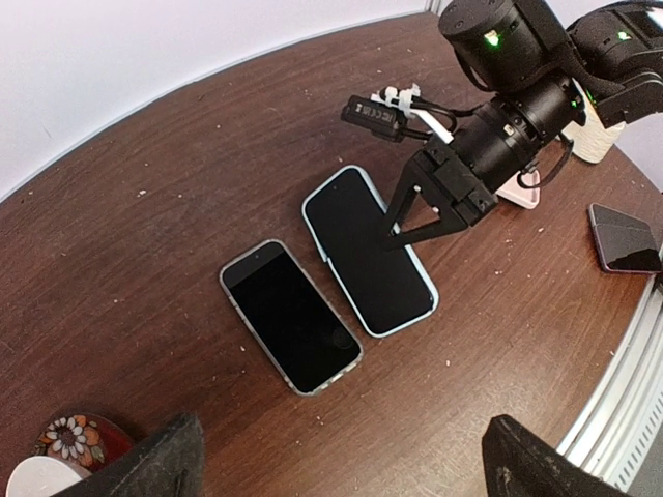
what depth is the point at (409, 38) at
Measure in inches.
23.5 inches.
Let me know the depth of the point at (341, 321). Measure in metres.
0.319 metres.
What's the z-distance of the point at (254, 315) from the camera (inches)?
12.4 inches.
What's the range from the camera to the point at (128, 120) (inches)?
17.3 inches.
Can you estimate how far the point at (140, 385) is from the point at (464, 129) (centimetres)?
36.1 centimetres.
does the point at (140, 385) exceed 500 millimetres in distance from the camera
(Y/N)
N.
